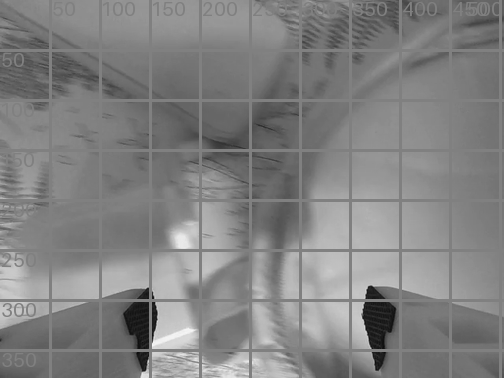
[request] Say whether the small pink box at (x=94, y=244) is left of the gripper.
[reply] Yep
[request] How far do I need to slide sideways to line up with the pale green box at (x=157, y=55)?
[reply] 2.0in to the left
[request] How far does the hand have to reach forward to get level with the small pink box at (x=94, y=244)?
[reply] 1.5in
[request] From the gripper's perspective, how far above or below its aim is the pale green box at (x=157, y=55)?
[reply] 2.6in up
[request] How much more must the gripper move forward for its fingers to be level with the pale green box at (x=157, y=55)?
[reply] 3.8in
